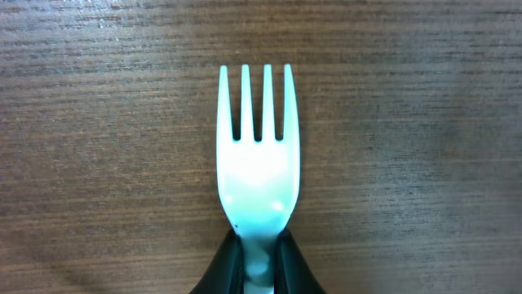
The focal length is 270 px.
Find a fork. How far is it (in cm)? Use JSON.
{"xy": [258, 166], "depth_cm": 7.9}
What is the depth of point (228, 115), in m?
0.076
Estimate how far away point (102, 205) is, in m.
0.089
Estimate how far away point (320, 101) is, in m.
0.079
